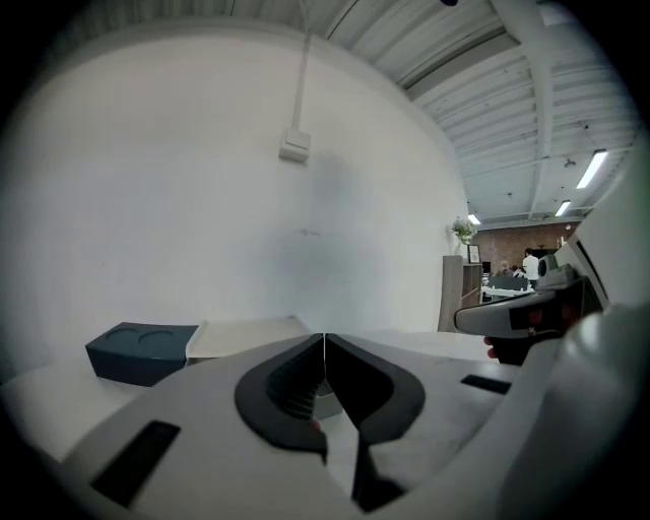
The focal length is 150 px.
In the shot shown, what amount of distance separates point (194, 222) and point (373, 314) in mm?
610

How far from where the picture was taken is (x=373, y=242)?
0.532 m

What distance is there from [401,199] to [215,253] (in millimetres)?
718

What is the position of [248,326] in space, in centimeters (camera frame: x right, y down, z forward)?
(-17.2, 15.4, 32.4)

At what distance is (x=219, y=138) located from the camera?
11.76 inches

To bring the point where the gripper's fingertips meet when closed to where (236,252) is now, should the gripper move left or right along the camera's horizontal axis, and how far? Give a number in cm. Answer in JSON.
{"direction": "left", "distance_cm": 21.0}

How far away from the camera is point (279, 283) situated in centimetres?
38.5

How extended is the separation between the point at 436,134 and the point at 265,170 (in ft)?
5.077

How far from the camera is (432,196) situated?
0.763 meters

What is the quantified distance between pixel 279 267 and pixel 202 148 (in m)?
0.376

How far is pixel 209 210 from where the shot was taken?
0.998ft

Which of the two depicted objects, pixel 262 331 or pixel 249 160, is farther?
pixel 249 160

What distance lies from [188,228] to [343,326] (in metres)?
0.510

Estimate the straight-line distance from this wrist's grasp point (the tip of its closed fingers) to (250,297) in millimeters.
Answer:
304

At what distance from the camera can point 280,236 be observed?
0.386 metres

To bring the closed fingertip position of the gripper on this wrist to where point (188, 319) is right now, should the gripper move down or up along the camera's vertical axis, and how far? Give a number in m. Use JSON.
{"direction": "down", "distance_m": 0.084}

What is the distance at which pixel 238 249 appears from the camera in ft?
1.109

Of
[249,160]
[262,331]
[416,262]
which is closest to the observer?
[262,331]

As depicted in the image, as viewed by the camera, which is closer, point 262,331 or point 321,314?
point 262,331

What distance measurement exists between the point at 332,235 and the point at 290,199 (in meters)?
0.158

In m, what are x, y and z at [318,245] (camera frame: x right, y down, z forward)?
(-0.011, -0.043, 0.435)

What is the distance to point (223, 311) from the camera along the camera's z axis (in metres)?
0.320

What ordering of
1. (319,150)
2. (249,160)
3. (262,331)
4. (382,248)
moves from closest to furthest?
(262,331), (249,160), (319,150), (382,248)

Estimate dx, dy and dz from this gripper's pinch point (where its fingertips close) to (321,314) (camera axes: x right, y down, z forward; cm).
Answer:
(-1.0, 10.5, 32.9)

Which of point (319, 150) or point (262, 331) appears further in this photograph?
point (319, 150)

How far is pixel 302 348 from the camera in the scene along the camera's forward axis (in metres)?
0.085

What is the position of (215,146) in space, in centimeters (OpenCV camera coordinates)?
(-27.4, -29.5, 29.7)
